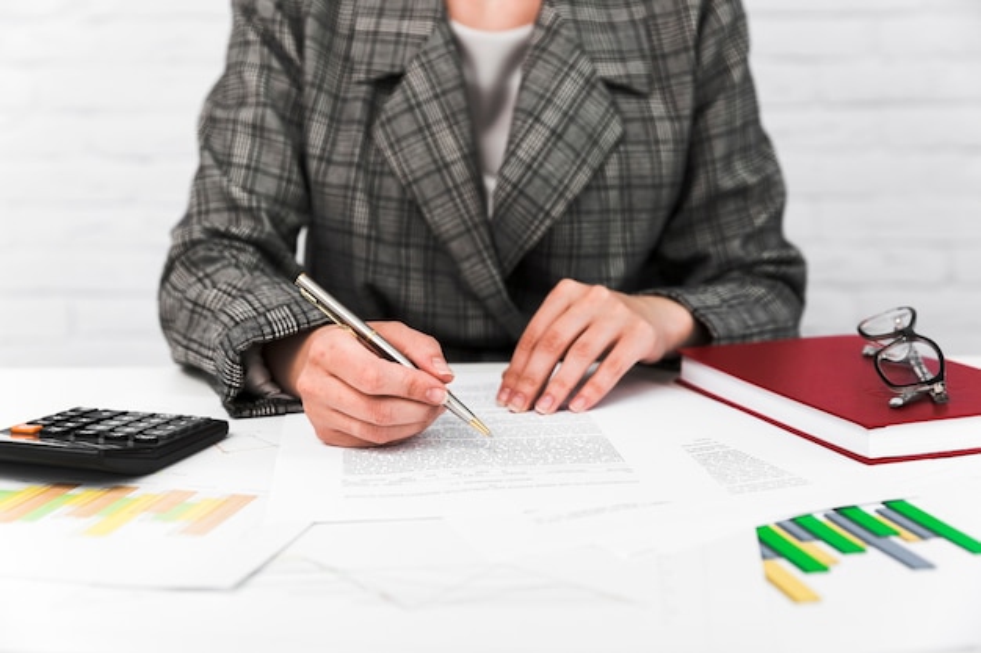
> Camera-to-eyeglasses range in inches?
roughly 34.4 inches
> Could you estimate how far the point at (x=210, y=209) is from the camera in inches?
roughly 42.0 inches
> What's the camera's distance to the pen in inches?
roughly 32.1 inches
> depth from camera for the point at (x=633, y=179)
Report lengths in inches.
roughly 44.8 inches
